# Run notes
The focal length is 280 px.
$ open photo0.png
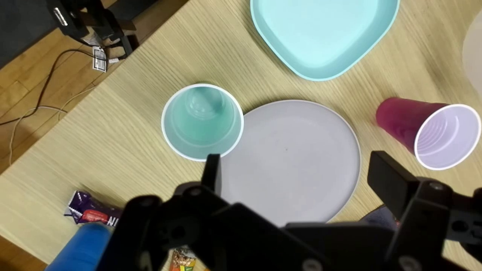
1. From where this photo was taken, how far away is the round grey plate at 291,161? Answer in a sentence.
From where the picture was taken, the round grey plate at 291,161 is about 47.5 centimeters away.
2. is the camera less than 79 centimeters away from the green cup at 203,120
yes
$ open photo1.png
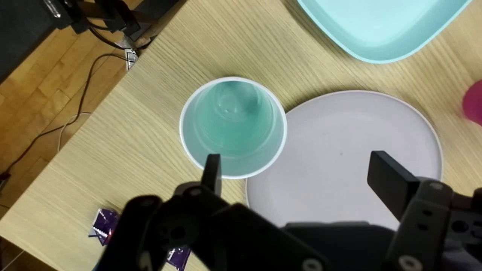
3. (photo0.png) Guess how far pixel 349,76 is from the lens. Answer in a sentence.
The distance between the lens and pixel 349,76 is 43.5 centimeters.
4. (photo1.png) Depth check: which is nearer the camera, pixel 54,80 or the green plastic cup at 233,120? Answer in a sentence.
Comparing how far pixel 54,80 and the green plastic cup at 233,120 are from the camera, the nearer is the green plastic cup at 233,120.
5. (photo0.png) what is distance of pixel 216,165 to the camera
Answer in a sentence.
Pixel 216,165 appears at a camera distance of 14.1 centimeters.
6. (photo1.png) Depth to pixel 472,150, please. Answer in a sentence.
Pixel 472,150 sits 37.0 centimeters from the camera.
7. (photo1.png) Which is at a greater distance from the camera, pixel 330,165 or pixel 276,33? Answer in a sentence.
As for pixel 330,165 and pixel 276,33, the farther away is pixel 330,165.
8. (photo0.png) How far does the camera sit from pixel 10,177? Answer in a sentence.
From the lens, pixel 10,177 is about 43.6 centimeters away.
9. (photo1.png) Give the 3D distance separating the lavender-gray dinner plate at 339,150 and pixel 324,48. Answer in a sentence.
The distance of the lavender-gray dinner plate at 339,150 from pixel 324,48 is about 13.4 centimeters.
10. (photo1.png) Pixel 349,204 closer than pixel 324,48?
no
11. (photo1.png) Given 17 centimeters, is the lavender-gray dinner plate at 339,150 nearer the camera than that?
no
